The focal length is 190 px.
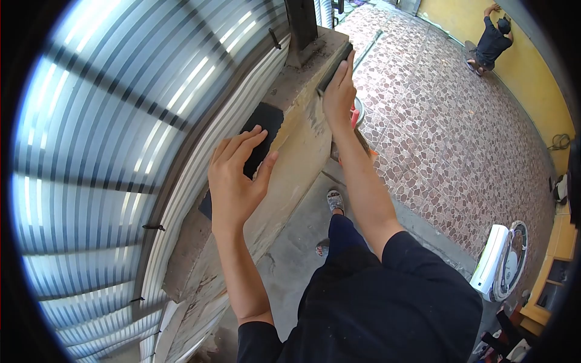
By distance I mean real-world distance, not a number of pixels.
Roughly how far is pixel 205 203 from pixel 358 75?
1.808m

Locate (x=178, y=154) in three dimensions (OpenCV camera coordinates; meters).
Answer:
(-0.162, -0.037, 0.213)

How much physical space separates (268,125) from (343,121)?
5.96 inches

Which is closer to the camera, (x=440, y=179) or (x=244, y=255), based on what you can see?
(x=244, y=255)

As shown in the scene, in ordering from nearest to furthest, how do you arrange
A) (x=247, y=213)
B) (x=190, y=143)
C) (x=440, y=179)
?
(x=190, y=143)
(x=247, y=213)
(x=440, y=179)

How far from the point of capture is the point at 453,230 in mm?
1213

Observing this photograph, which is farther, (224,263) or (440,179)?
(440,179)

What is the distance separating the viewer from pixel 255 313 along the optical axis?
30.8 centimetres

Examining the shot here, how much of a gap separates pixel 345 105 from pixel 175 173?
1.075ft

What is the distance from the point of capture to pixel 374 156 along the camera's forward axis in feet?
4.714

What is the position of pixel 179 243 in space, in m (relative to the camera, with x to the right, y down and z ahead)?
(-0.242, 0.126, 0.309)

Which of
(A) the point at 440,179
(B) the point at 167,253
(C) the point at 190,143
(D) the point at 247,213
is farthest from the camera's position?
(A) the point at 440,179

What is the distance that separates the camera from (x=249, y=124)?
30.7cm

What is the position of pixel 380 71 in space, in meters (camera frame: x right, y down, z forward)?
(0.835, -1.119, 1.519)

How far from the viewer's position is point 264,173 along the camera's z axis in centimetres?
27.9

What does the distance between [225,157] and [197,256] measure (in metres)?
0.206

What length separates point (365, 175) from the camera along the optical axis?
36.5 cm

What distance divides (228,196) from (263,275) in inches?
53.57

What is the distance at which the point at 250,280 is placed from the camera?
0.296 meters

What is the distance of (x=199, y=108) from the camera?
0.652 feet

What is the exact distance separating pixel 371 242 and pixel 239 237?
0.270 metres

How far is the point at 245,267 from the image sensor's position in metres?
0.290

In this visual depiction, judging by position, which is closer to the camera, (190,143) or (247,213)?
(190,143)
